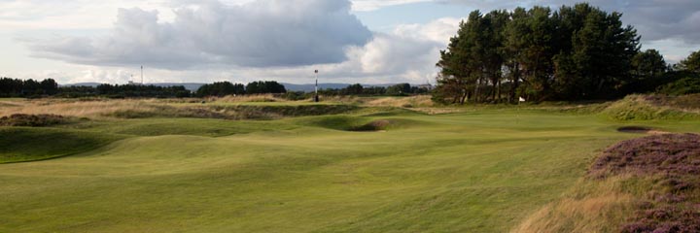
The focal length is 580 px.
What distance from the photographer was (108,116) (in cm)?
4428

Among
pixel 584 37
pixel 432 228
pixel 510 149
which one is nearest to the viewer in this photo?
pixel 432 228

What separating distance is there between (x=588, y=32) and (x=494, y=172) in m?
53.5

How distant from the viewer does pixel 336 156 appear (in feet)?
71.4

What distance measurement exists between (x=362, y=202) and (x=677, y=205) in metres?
6.17

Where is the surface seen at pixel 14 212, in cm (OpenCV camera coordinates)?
(-746, 213, 1280)

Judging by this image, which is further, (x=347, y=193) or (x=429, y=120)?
(x=429, y=120)

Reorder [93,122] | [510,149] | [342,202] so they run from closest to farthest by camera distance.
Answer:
1. [342,202]
2. [510,149]
3. [93,122]

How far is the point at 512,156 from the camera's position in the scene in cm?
1800

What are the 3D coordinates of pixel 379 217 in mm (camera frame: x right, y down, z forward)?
(553, 1894, 10742)

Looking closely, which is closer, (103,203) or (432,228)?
(432,228)

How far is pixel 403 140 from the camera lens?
90.1ft

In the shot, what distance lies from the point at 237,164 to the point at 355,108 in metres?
44.6

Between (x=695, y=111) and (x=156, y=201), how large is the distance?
42.1 m

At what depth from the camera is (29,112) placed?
135 ft

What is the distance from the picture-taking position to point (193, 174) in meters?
17.4

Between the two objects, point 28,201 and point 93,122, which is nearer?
point 28,201

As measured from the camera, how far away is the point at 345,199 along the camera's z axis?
1343cm

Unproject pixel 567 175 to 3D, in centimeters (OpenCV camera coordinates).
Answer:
(514, 139, 1364)

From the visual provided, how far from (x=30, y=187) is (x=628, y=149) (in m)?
15.8

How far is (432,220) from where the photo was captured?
33.1 ft

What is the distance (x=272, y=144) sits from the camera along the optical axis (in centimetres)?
2597

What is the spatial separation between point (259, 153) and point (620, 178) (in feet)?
45.5
